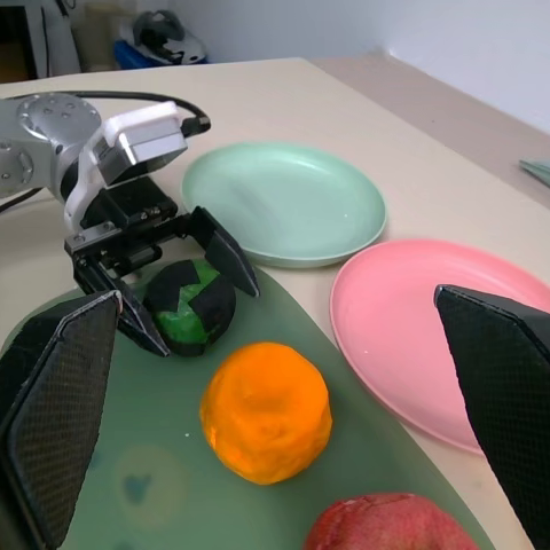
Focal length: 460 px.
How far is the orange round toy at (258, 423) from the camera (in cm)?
23.5
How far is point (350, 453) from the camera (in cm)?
26.3
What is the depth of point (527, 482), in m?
0.071
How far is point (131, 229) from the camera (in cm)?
28.2
